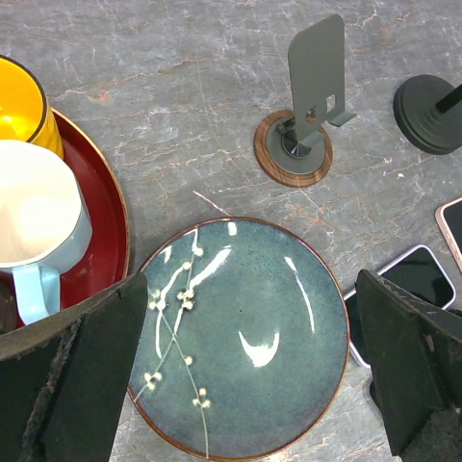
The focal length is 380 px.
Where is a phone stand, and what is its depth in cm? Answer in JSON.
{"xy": [294, 153], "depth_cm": 41.5}
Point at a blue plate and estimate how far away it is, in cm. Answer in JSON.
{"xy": [241, 360], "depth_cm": 34.9}
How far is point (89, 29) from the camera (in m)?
0.397
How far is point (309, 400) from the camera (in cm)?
34.6
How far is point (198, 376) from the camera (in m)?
0.334
